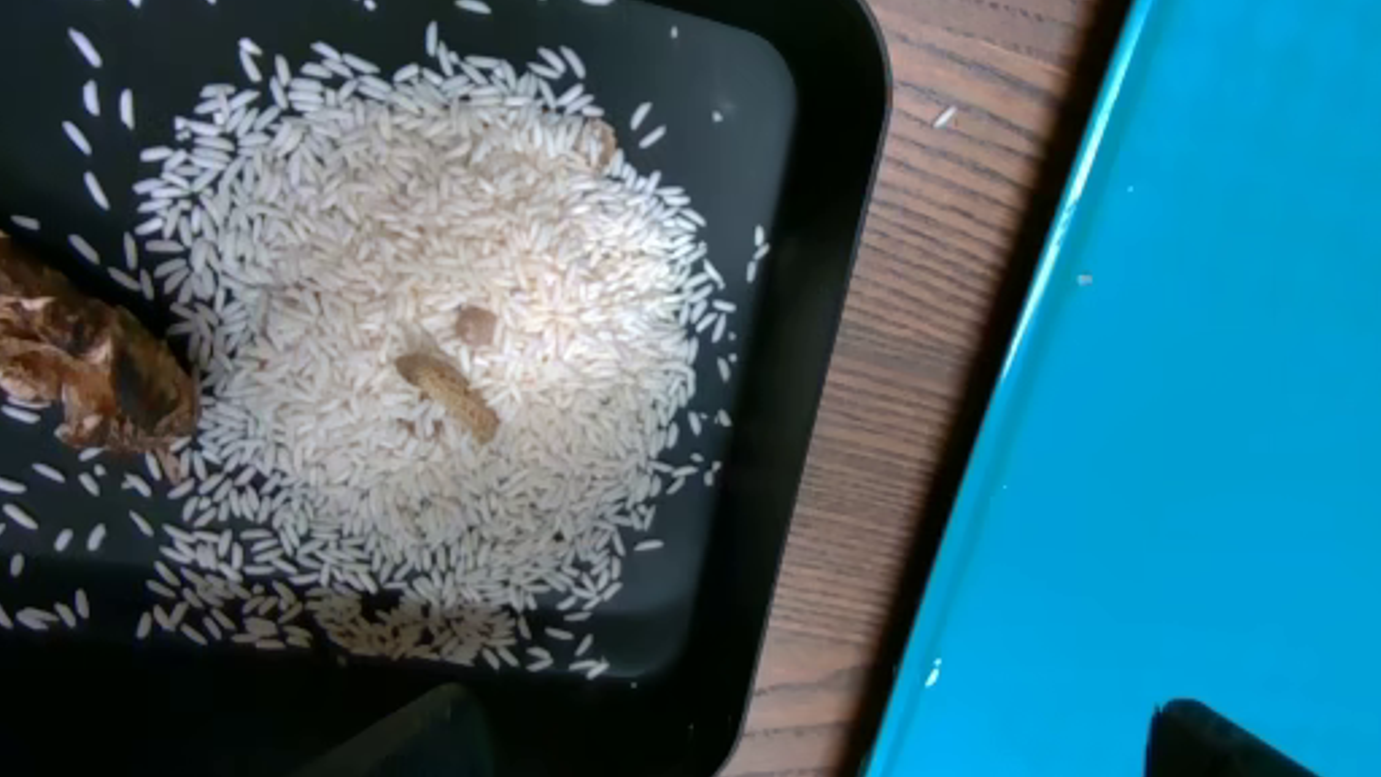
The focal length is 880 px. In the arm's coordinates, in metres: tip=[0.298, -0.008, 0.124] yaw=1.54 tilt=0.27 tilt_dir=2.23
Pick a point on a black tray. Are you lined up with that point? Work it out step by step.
Black tray: at (101, 713)
Going straight down, the gripper lands at: (706, 413)
Offset right in the image ≈ -0.139 m
Offset up in the image ≈ -0.060 m
Image right, in the arm's axes = (cos(yaw), sin(yaw)) = (cos(1.54), sin(1.54)) = (0.031, 1.000)
Image up, in the arm's axes = (-sin(yaw), cos(yaw)) = (-1.000, 0.031)
Move = offset right × image right + offset up × image up = -0.139 × (0.031, 1.000) + (-0.060) × (-1.000, 0.031) = (0.056, -0.141) m
Target = tip + move = (0.298, -0.008) + (0.056, -0.141) = (0.354, -0.149) m
Distance to move = √(0.056² + (-0.141)²) = 0.152 m
Lined up (within 0.02 m)? 0.152 ≥ 0.02, so no
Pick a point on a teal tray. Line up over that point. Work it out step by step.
Teal tray: at (1341, 376)
Going straight down, the gripper lands at: (706, 413)
Offset right in the image ≈ 0.187 m
Offset up in the image ≈ 0.002 m
Image right, in the arm's axes = (cos(yaw), sin(yaw)) = (cos(1.54), sin(1.54)) = (0.031, 1.000)
Image up, in the arm's axes = (-sin(yaw), cos(yaw)) = (-1.000, 0.031)
Move = offset right × image right + offset up × image up = 0.187 × (0.031, 1.000) + 0.002 × (-1.000, 0.031) = (0.004, 0.187) m
Target = tip + move = (0.298, -0.008) + (0.004, 0.187) = (0.302, 0.179) m
Distance to move = √(0.004² + 0.187²) = 0.187 m
Already lined up (within 0.02 m)? 0.187 ≥ 0.02, so no
